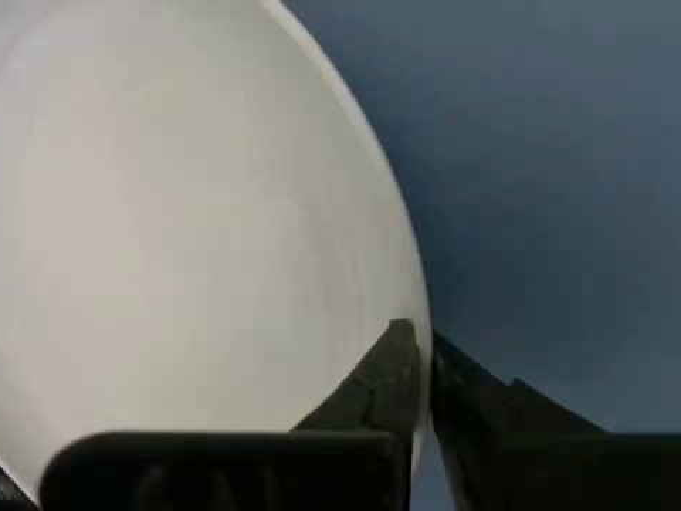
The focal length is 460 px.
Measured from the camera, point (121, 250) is 6 in away.
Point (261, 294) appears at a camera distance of 5 in.
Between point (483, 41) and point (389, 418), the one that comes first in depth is point (389, 418).
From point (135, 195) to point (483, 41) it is 4 in.
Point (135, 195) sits 6 in from the camera.
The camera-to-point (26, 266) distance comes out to 7 in.
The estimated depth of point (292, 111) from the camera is 5 in.
